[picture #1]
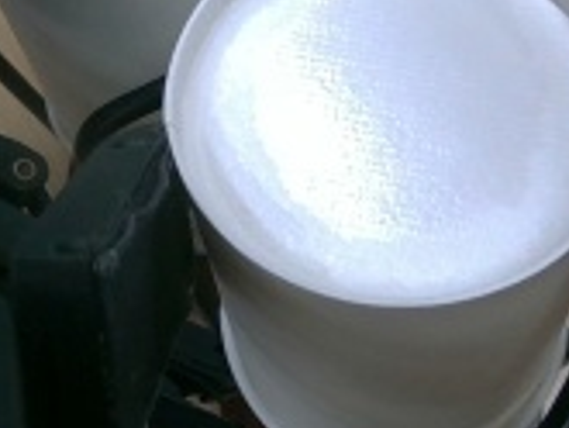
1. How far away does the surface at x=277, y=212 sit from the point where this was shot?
~84 mm
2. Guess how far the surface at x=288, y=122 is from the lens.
~88 mm
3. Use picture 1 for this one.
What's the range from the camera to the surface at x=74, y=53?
~177 mm
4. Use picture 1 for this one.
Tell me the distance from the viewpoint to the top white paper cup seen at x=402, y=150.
~86 mm
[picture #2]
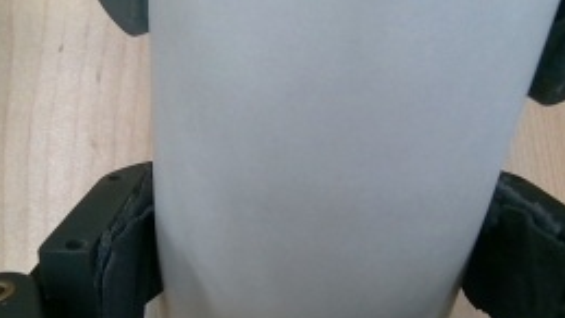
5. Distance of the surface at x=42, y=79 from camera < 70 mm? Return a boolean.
false
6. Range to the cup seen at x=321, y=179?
~59 mm
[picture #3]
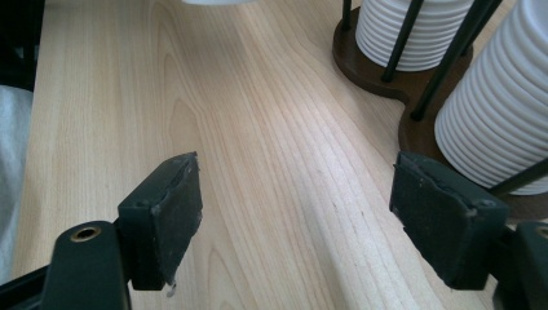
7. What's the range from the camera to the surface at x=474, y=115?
~145 mm
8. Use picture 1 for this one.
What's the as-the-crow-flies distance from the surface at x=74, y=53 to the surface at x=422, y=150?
~117 mm
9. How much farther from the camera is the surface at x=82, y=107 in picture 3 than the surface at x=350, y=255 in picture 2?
176 mm
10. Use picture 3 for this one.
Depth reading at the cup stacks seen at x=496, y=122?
~133 mm
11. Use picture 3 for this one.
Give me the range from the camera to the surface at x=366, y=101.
~215 mm
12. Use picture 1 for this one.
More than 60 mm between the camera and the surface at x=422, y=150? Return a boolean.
true
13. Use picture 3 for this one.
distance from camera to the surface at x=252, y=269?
~165 mm
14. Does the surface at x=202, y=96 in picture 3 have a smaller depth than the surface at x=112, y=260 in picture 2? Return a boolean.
false
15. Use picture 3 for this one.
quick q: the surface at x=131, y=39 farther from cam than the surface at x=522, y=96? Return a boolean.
true
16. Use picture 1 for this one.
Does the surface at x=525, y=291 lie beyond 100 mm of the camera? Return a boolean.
false
